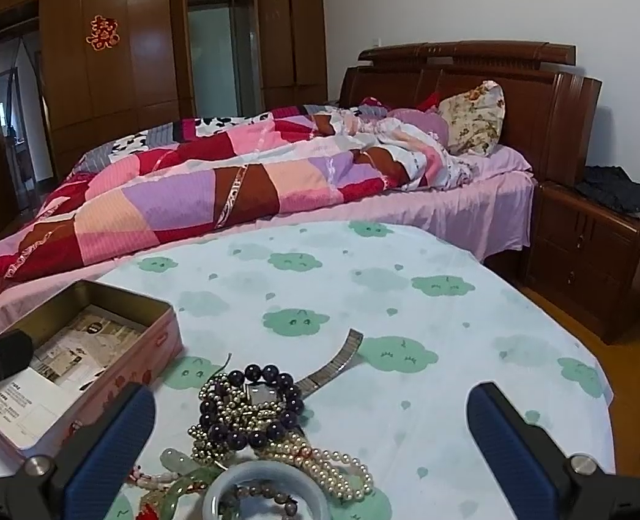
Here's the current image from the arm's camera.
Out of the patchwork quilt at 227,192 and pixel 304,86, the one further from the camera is pixel 304,86.
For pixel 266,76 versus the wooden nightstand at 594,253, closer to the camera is the wooden nightstand at 594,253.
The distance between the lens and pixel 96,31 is 2.3 m.
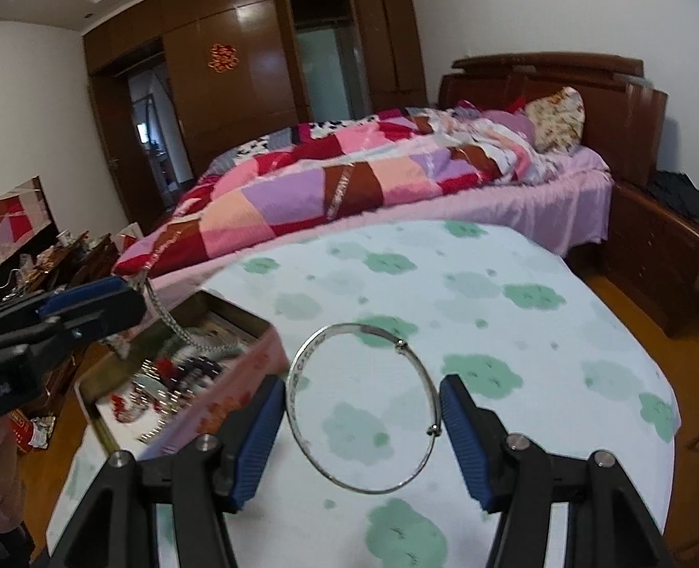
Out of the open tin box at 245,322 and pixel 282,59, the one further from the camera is pixel 282,59.
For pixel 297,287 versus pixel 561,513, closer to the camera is pixel 561,513.
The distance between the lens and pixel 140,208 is 3.0 m.
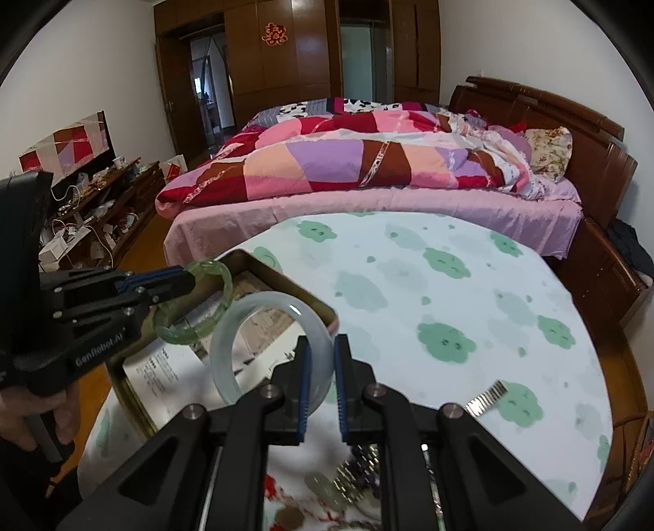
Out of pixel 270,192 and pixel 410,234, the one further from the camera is pixel 270,192.
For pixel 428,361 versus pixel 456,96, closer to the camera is pixel 428,361.
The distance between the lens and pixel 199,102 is 2.9 m.
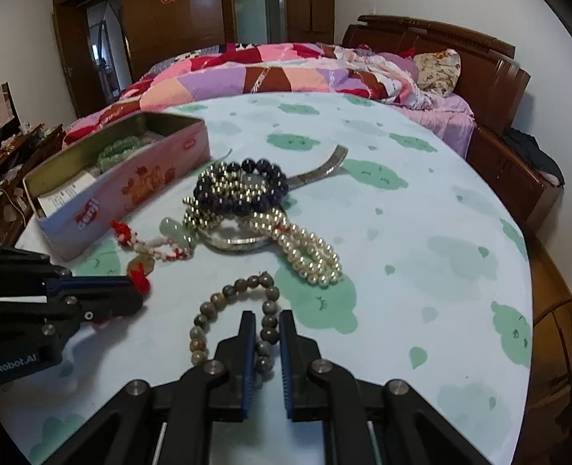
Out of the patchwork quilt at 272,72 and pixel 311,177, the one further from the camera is the patchwork quilt at 272,72.
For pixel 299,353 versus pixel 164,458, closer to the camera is pixel 164,458.
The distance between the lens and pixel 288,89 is 0.8 m.
